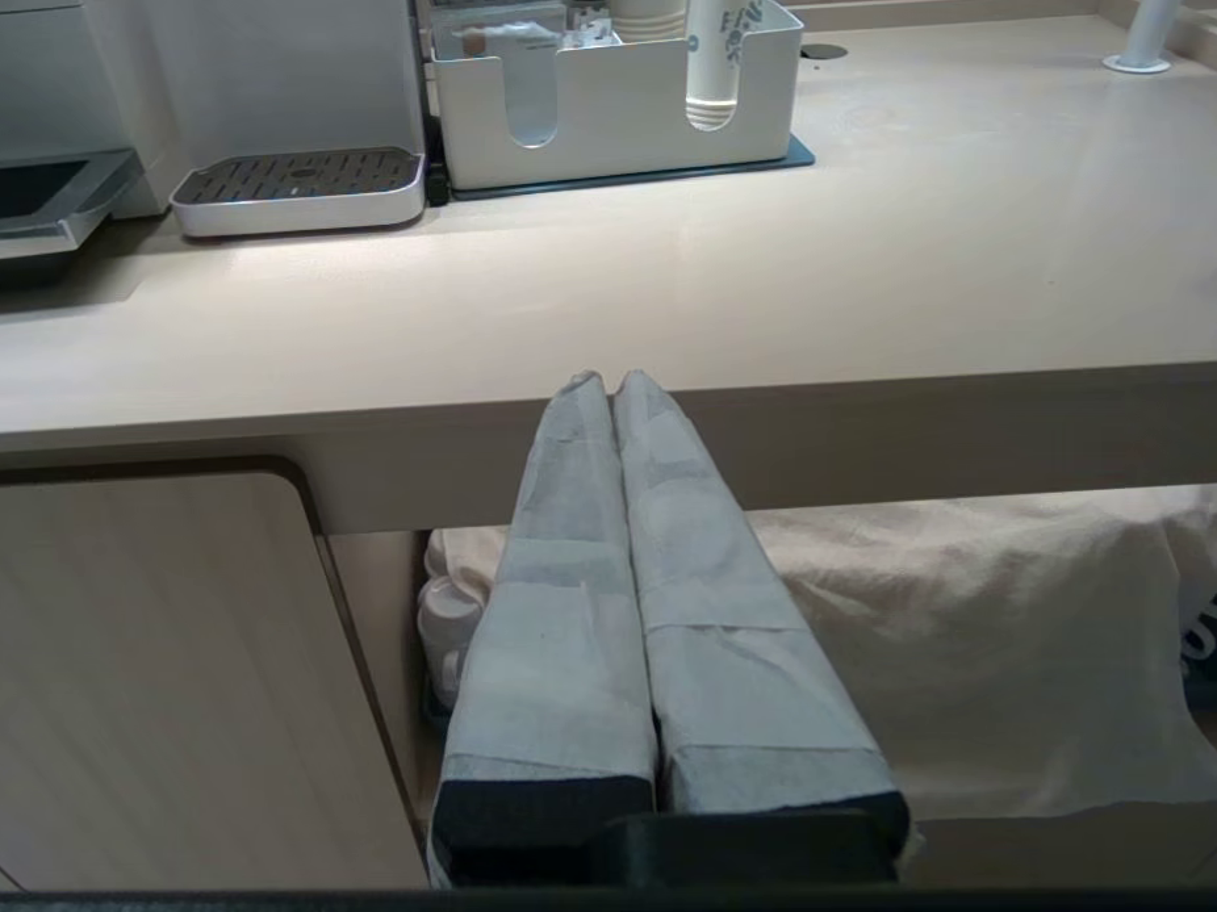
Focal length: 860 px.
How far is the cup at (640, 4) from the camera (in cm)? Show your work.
Physical size: about 6.5 cm
Edge pixels: (607, 4), (688, 4)
Size in pixels = 688 - 607 = 81 px
Distance = focal length * physical size / size in pixels = 860 * 6.5 / 81 = 69.0 cm
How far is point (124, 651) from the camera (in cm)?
61.0
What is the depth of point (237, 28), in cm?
64.8
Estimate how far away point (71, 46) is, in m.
0.599
